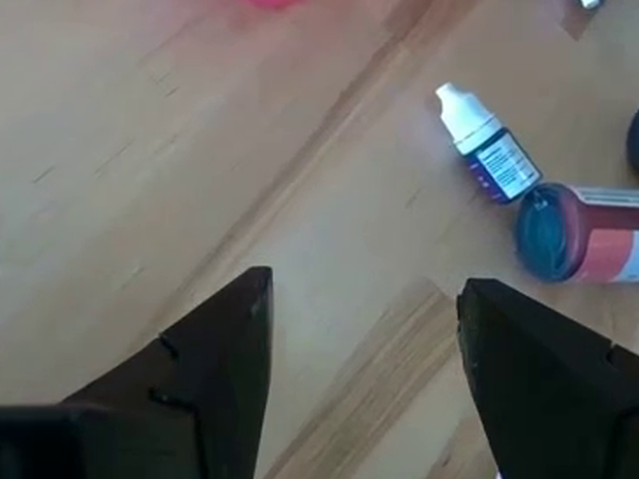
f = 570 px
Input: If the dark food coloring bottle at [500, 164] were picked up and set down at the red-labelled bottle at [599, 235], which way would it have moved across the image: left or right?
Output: right
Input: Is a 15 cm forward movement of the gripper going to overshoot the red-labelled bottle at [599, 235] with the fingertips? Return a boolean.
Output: True
